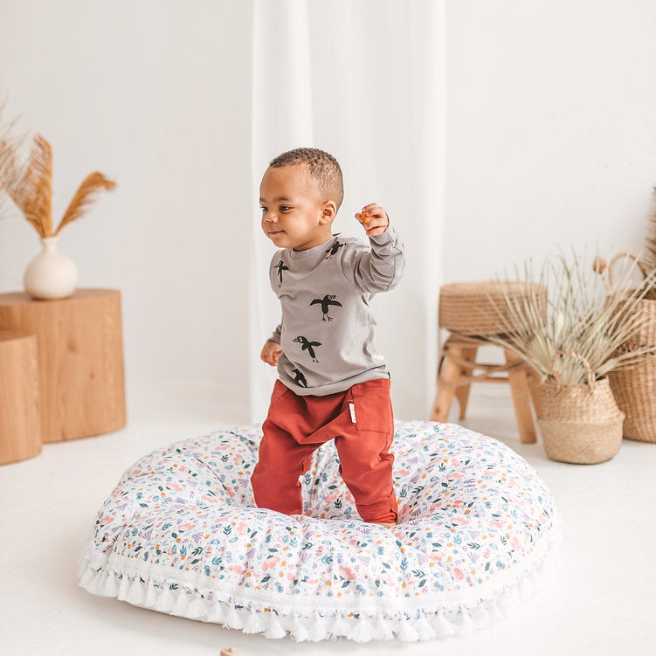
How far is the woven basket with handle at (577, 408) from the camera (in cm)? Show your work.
Edges: (572, 352), (572, 464)
Real size ≈ 32.2 cm
Size in the image = 464 − 352 = 112 px
Focal length ≈ 870 px
Distance from the camera = focal length × real size ÷ size in the image = 870 × 32.2 ÷ 112 = 250.1 cm
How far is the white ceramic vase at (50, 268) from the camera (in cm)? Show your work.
Edges: (51, 237), (51, 300)
Real size ≈ 21.2 cm
Size in the image = 300 − 237 = 63 px
Distance from the camera = focal length × real size ÷ size in the image = 870 × 21.2 ÷ 63 = 292.8 cm
